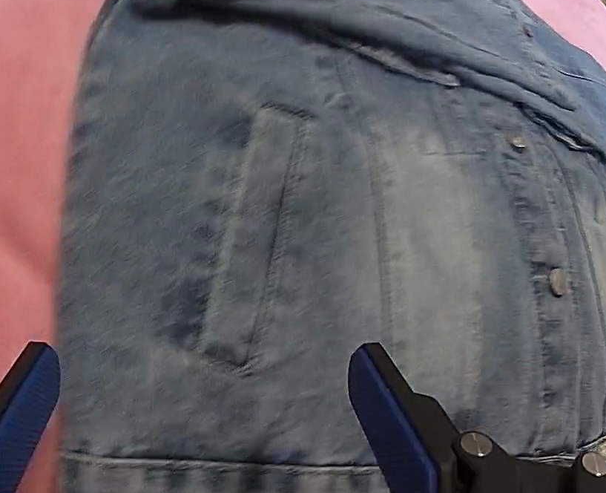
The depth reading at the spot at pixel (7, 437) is 68 mm.
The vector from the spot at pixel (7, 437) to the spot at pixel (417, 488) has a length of 78 mm.
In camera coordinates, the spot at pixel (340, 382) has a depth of 179 mm.
